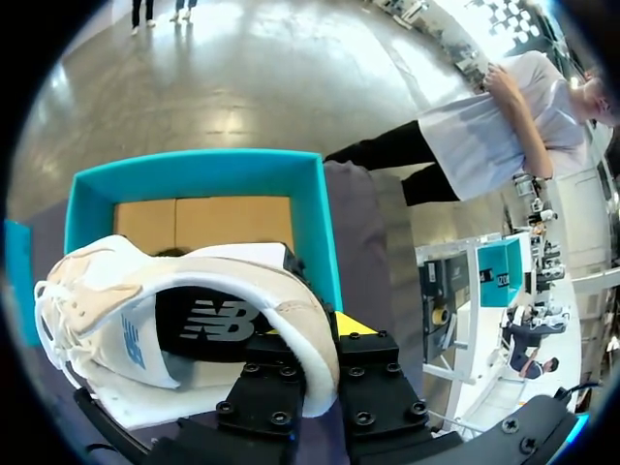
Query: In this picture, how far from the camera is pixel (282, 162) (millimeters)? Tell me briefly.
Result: Pixel (282, 162) has a depth from the camera of 246 millimeters.
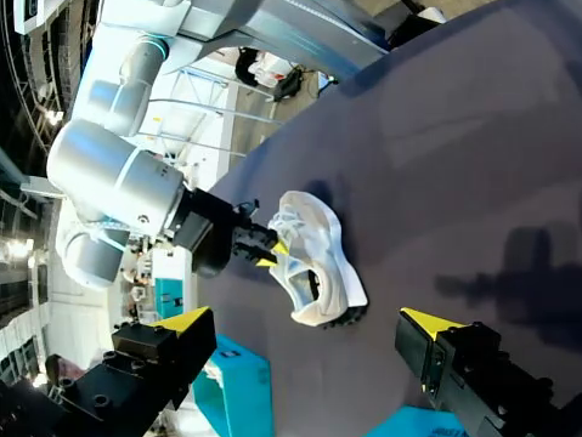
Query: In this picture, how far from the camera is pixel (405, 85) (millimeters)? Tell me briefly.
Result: Pixel (405, 85) has a depth from the camera of 384 millimeters.
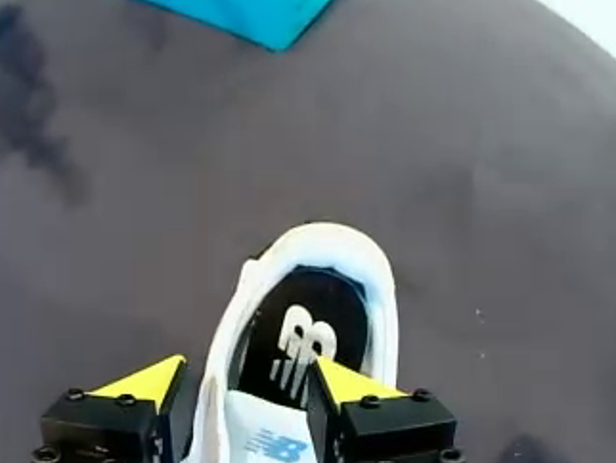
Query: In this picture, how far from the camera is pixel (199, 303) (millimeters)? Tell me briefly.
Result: Pixel (199, 303) has a depth from the camera of 260 millimeters.
